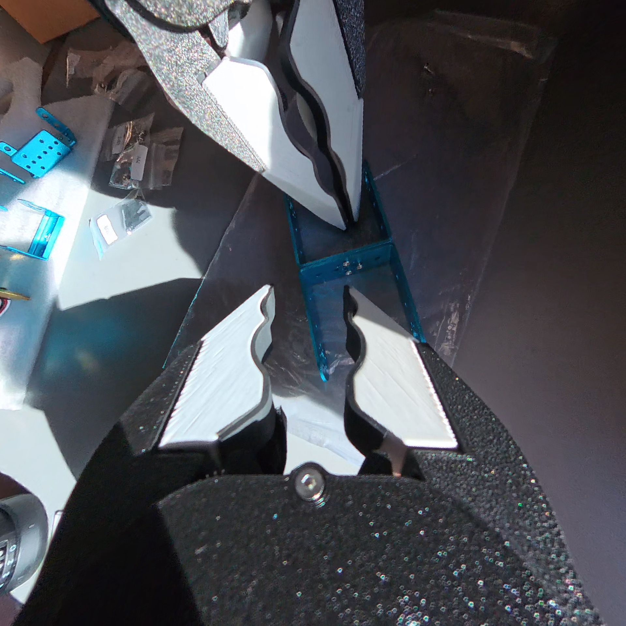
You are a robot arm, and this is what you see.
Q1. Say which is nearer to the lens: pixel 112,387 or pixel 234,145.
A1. pixel 234,145

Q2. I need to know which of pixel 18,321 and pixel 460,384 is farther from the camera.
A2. pixel 18,321

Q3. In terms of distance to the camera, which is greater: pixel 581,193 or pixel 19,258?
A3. pixel 19,258

